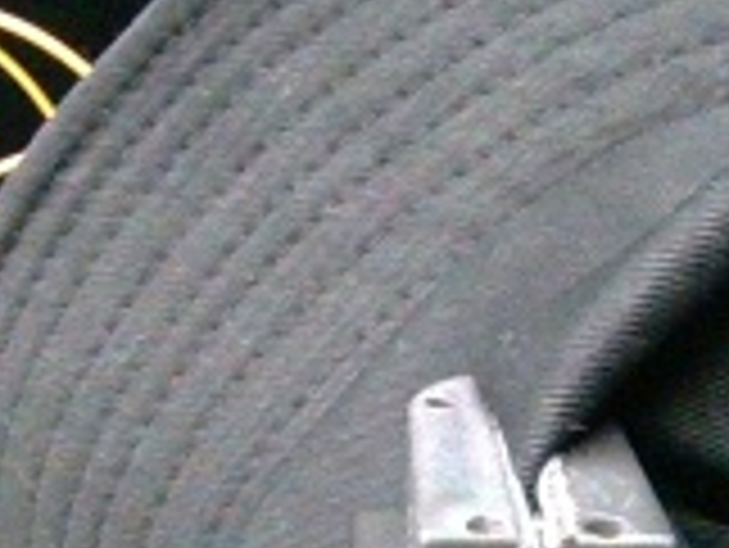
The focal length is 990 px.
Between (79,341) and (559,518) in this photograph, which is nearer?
(559,518)

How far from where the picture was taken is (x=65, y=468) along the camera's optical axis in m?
0.154

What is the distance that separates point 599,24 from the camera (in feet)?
0.442

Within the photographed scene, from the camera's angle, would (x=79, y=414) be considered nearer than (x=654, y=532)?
No

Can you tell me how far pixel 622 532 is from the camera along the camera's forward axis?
75mm

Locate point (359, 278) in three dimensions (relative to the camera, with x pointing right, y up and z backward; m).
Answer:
(0.000, -0.001, -0.135)

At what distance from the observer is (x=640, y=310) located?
0.300ft

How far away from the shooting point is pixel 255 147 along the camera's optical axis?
15.1 centimetres

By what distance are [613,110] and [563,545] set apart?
6.8cm

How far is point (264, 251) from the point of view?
0.145m

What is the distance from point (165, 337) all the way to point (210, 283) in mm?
11

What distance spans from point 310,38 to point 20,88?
127.4cm

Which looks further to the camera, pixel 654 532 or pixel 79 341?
pixel 79 341

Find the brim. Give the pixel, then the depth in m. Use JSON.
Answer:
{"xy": [532, 450], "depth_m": 0.089}

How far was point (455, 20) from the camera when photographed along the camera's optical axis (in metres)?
0.145

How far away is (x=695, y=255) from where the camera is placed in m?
0.091

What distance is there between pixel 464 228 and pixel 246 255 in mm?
34

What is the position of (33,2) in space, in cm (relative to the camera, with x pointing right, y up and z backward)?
(-42.4, 34.6, -132.6)
